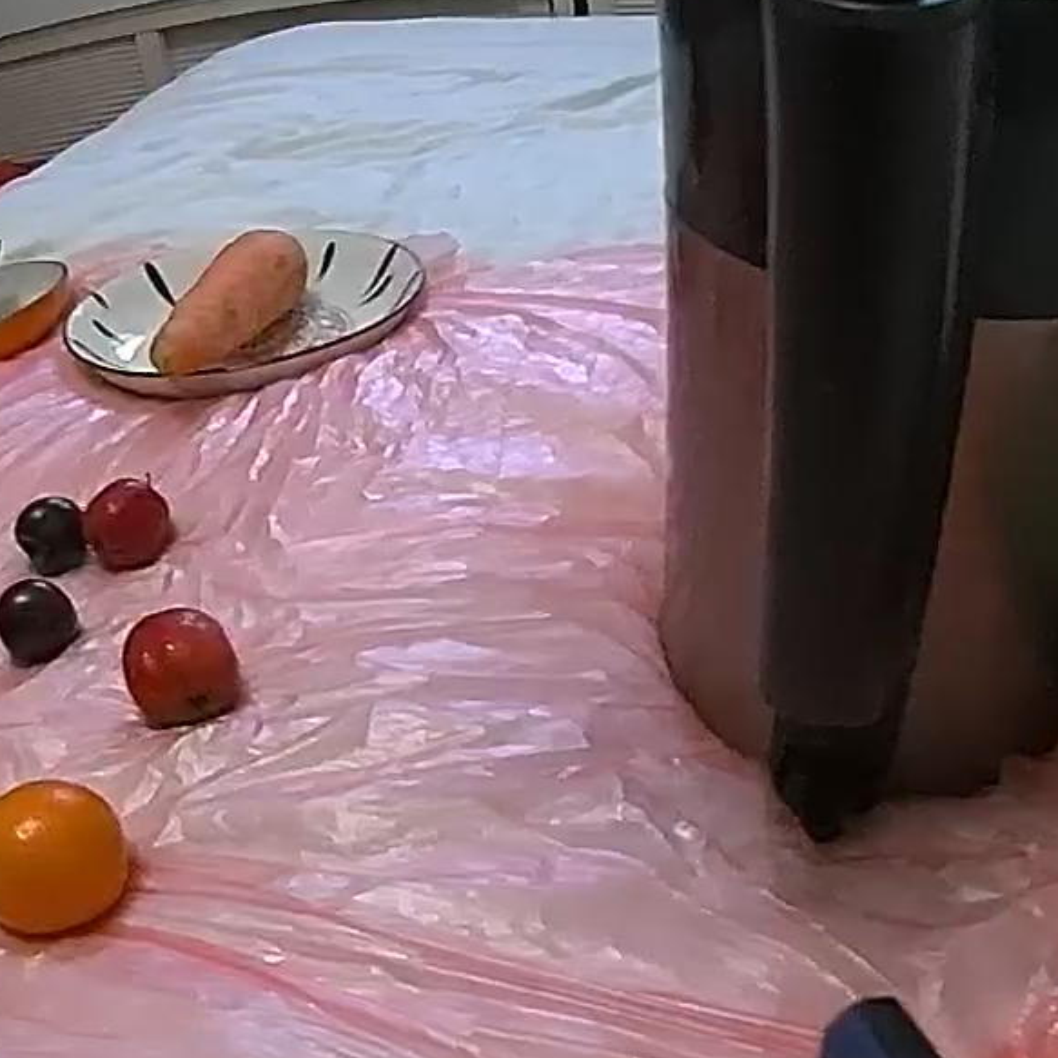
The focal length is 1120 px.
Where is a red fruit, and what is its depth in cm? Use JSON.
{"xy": [180, 665], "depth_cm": 31.5}
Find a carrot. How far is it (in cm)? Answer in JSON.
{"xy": [251, 280], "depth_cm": 53.7}
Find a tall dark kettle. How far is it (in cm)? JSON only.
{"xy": [926, 82], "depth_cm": 12.5}
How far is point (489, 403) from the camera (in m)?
0.44
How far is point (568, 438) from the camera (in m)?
0.42
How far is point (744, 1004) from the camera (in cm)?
22.7
